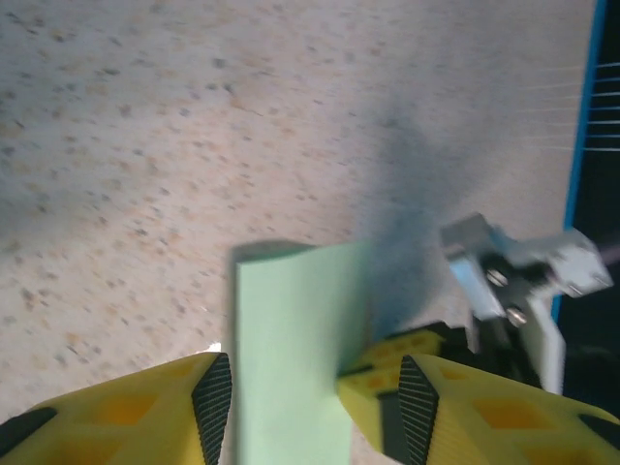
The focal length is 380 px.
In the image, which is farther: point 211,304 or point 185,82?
point 211,304

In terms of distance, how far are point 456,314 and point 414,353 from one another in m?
0.13

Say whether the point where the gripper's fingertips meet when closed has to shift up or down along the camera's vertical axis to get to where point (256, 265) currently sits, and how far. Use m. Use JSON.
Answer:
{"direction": "up", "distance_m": 0.019}

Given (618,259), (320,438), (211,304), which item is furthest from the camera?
(618,259)

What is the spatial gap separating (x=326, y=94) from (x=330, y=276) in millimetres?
91

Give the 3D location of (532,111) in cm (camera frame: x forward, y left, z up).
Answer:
(35.6, -21.2, 11.4)

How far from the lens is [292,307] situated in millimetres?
185

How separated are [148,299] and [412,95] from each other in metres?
0.18

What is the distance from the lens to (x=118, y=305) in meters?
0.13

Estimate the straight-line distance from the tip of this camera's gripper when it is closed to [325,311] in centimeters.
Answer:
11.0

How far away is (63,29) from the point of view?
104mm

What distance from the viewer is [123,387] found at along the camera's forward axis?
70mm

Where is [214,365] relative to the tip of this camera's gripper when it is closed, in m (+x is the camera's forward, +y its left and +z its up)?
(-0.010, 0.022, 0.005)

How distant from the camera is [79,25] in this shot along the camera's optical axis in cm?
10.6

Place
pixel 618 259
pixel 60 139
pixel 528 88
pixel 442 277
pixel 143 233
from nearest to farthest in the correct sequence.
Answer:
pixel 60 139 < pixel 143 233 < pixel 442 277 < pixel 528 88 < pixel 618 259

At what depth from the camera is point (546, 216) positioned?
451mm

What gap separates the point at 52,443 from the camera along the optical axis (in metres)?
0.06

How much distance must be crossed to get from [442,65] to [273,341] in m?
0.20

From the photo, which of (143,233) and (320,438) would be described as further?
(320,438)

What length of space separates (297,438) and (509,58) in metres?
0.32

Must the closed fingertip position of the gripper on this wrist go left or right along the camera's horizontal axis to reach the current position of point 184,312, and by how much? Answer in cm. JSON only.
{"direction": "left", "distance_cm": 5.0}

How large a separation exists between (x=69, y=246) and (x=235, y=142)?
6.8cm

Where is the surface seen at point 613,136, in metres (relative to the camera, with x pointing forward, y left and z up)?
(0.519, -0.423, 0.133)

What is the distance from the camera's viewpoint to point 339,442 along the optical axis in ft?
0.77

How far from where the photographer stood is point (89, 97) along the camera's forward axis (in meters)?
0.11

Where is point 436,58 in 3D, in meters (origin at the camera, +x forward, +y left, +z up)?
(0.230, -0.078, 0.106)

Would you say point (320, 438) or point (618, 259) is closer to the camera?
point (320, 438)
